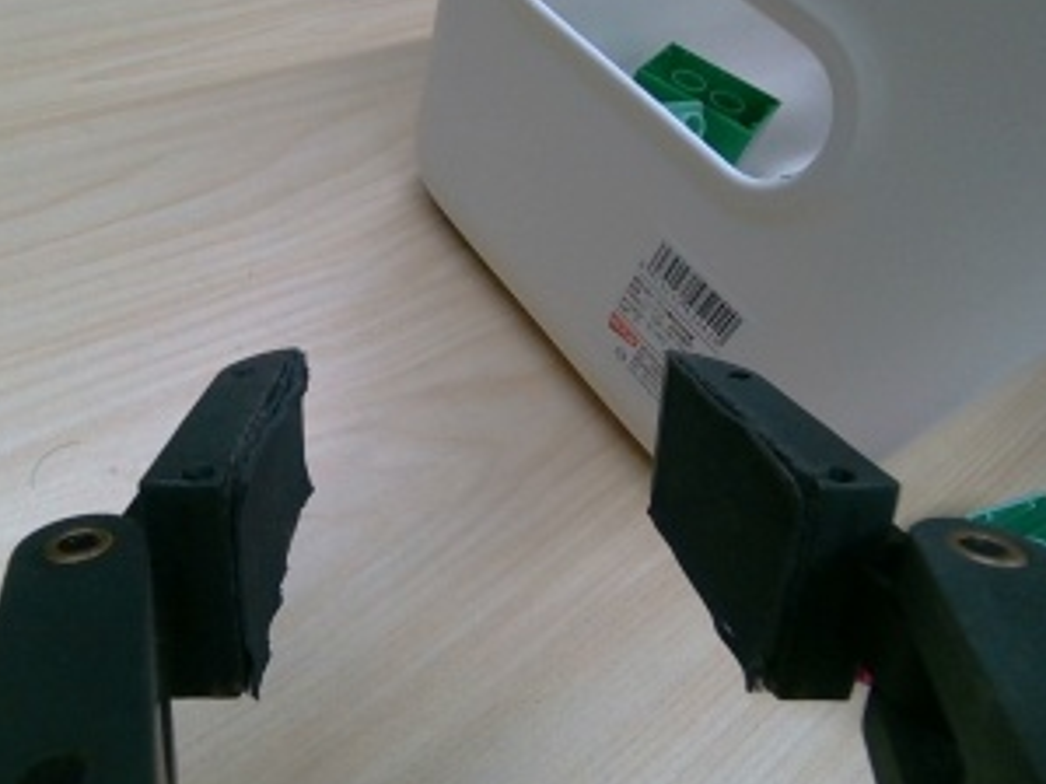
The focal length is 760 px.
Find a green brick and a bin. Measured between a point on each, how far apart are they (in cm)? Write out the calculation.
Green brick: at (704, 96), depth ≈ 27.6 cm
Bin: at (904, 218), depth ≈ 12.0 cm
Gap in the image plane ≈ 8.1 cm
Depth gap = 27.6 − 12.0 = 15.6 cm
Distance = √(gap in the image plane² + depth gap²) = √(8.1² + 15.6²) = 17.6 cm
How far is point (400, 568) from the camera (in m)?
0.17
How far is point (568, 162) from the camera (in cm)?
17.7
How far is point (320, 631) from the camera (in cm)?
16.3
